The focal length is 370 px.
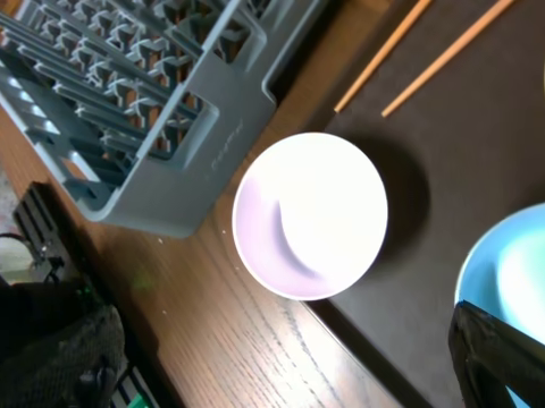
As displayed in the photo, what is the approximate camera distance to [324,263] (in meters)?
0.29

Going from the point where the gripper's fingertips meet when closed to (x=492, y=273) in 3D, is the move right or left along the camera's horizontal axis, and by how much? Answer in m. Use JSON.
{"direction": "right", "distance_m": 0.130}

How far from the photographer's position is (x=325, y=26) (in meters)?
0.33

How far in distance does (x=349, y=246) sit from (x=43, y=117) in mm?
354

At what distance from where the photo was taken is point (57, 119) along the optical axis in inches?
16.37

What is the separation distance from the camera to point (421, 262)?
0.854ft

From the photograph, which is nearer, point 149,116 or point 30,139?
point 30,139

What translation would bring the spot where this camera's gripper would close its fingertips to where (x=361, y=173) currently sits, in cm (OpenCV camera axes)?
(6.3, -5.6, 17.1)

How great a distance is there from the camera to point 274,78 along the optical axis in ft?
1.04

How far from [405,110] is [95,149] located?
330mm

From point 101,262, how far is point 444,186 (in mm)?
374

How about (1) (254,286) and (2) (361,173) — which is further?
(1) (254,286)

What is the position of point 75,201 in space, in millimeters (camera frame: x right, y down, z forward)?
(-163, -2, 307)

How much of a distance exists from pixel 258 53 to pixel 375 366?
254 mm

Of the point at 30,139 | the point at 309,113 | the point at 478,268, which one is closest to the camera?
the point at 478,268

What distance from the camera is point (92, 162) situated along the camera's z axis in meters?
0.38

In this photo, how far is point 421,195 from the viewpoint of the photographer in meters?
0.27

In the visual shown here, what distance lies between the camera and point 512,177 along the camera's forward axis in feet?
0.79

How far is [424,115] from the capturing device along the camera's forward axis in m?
0.28

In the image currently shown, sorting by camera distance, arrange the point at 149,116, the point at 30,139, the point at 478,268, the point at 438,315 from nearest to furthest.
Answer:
the point at 478,268, the point at 438,315, the point at 30,139, the point at 149,116

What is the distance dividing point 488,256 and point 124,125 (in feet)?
1.10

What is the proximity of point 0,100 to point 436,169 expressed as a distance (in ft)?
1.42

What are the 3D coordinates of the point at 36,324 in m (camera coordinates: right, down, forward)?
(-0.221, 0.114, 0.347)

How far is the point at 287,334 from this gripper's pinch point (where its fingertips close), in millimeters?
222

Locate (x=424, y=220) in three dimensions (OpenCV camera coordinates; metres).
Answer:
(0.110, 0.012, 0.264)

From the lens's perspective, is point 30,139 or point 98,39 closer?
point 30,139

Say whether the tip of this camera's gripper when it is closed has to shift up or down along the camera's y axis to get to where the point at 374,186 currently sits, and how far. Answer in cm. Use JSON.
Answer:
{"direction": "up", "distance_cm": 4.7}
